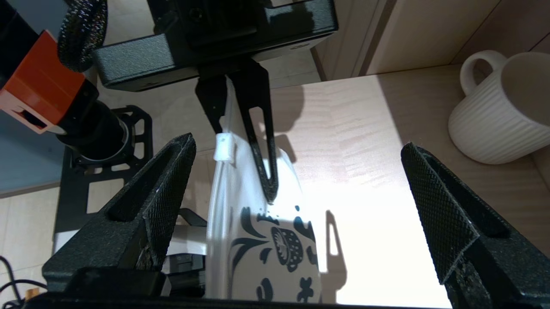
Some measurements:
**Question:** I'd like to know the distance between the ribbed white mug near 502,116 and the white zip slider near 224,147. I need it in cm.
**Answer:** 29.4 cm

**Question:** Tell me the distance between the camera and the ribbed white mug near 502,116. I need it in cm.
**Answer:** 27.4 cm

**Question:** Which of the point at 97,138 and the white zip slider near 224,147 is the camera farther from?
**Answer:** The point at 97,138

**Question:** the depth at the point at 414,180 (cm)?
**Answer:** 10.8 cm

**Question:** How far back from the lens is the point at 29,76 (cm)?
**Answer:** 31.0 cm

